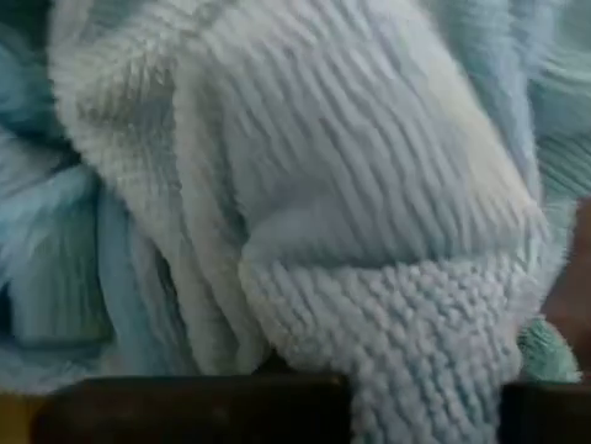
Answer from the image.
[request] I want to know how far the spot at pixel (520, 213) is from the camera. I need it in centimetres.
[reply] 6.9 centimetres.
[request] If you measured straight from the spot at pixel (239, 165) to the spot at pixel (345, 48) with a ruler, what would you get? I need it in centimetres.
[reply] 2.8 centimetres.
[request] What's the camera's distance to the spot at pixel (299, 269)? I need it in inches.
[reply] 2.8 inches.
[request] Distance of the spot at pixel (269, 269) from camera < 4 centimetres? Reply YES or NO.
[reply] NO.
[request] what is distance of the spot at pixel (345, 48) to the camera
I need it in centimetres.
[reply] 6.7 centimetres.
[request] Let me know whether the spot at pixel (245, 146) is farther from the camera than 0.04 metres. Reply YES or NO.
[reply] YES.
